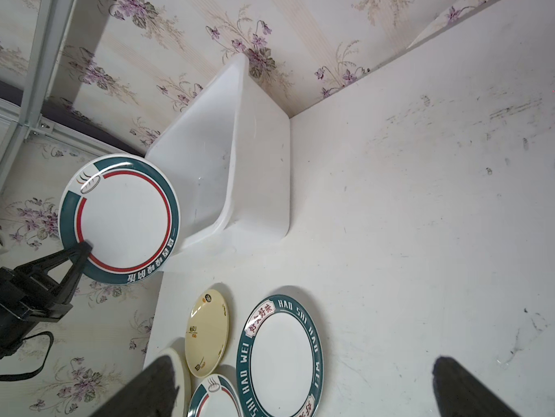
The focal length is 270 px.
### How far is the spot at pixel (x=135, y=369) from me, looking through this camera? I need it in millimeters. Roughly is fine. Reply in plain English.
780 mm from the camera.

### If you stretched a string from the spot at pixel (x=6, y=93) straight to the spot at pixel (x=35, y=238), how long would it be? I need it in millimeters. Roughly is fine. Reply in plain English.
Around 319 mm.

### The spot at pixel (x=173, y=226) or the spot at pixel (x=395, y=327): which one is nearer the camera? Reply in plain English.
The nearer one is the spot at pixel (x=395, y=327).

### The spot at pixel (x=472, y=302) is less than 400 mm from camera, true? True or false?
true

